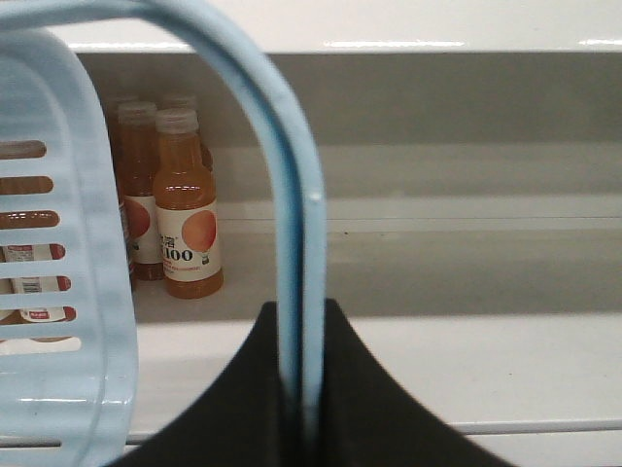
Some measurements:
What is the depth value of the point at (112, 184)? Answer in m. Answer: The camera is 0.233 m from the point at (112, 184).
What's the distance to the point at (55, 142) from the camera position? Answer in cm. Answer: It's about 22.6 cm away.
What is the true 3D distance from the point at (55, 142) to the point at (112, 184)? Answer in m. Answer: My estimate is 0.031 m.
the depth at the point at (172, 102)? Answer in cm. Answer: It's about 49.1 cm away.
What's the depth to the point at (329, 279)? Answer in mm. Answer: Looks like 555 mm.
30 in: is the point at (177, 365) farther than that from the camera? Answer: No.
